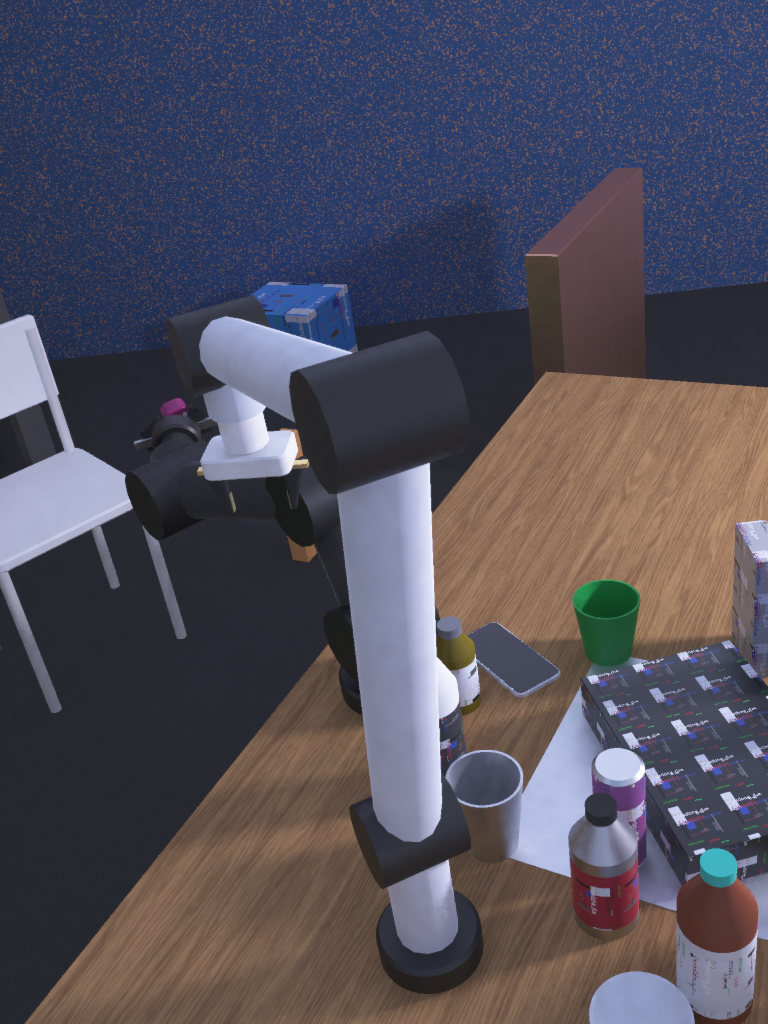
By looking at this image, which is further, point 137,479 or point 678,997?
point 137,479

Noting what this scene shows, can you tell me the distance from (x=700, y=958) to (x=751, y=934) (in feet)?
0.16

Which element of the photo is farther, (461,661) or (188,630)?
(188,630)

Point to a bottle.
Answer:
(459,661)

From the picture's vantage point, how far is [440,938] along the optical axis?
102.4cm

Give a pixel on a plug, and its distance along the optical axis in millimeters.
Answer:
[174, 408], 1635 millimeters

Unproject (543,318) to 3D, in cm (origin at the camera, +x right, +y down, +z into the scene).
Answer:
(42.8, -51.9, 285.0)

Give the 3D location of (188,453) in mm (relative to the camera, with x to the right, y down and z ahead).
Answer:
(-270, -81, 1467)

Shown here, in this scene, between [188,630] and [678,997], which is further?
[188,630]

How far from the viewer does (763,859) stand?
1083mm

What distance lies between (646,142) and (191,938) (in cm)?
381.9

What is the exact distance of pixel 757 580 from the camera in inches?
49.75

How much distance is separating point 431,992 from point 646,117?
3.83m

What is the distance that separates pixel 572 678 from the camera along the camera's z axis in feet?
4.56

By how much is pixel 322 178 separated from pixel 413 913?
3786 mm

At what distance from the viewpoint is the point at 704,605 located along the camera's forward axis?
148.0 cm

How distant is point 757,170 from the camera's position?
4220 millimetres

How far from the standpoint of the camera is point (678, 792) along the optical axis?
112.6cm

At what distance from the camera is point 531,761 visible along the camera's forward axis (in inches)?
50.21
